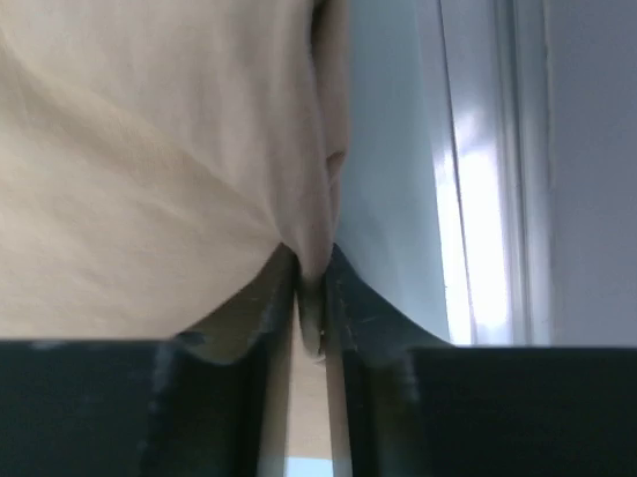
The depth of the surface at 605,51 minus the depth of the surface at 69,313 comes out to -2.0 inches.
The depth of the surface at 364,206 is 6.2 inches.
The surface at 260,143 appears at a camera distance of 5.5 inches.
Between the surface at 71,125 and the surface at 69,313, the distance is 3.3 inches.
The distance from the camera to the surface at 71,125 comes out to 5.9 inches.
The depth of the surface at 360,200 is 6.2 inches.
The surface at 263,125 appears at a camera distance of 5.4 inches.
